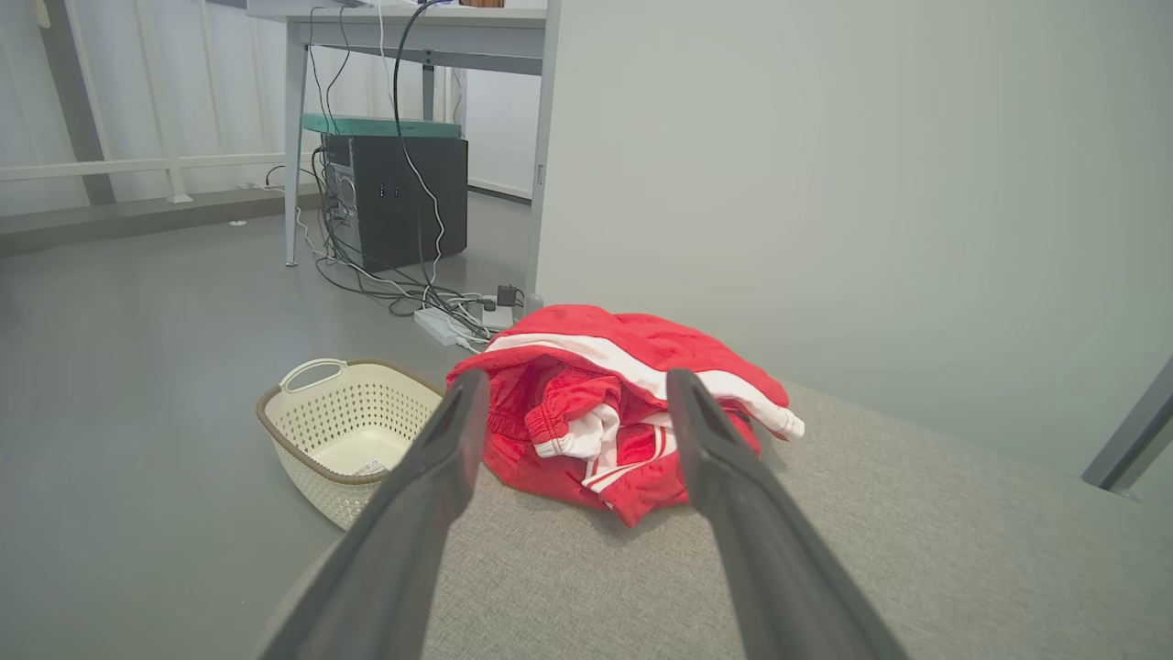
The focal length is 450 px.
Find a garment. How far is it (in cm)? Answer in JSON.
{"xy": [613, 407], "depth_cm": 30.4}
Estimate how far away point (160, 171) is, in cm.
176.2
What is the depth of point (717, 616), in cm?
23.9
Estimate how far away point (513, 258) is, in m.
1.988
